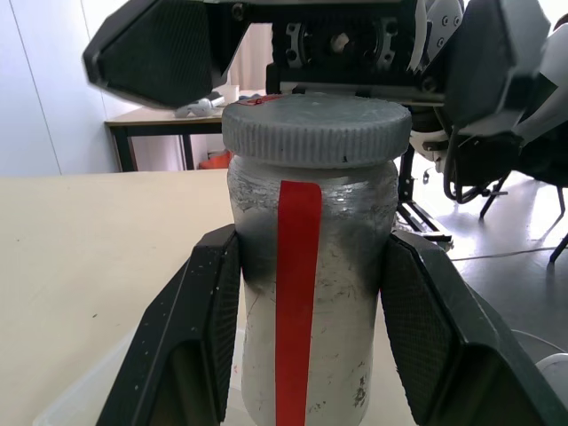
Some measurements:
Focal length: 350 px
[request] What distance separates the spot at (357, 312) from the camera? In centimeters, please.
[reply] approx. 9.0 cm
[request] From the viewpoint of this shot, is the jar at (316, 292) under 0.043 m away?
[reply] no
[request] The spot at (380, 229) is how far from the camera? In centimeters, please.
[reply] approx. 8.4 cm
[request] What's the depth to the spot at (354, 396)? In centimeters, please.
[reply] approx. 10.1 cm
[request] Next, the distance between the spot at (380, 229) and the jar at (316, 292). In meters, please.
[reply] approx. 0.021 m
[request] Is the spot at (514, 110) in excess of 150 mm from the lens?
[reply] no
